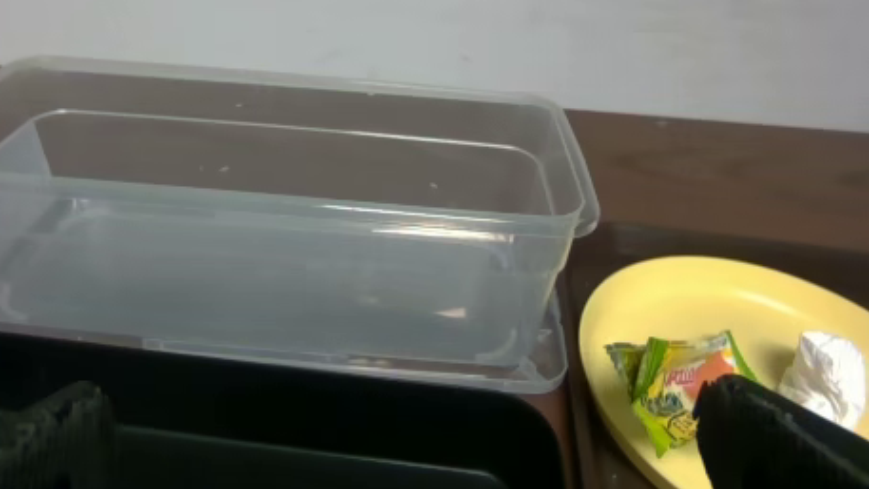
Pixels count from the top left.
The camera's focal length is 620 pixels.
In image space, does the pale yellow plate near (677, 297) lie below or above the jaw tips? Above
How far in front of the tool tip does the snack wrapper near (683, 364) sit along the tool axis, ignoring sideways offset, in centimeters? 14.6 centimeters
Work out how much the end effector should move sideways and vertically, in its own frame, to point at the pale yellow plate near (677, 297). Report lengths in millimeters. Right: 161 millimeters / down: 141 millimeters
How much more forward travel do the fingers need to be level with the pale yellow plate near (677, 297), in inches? 8.9 inches
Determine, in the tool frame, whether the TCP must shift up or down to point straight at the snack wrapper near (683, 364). Down
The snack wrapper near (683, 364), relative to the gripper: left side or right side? Right
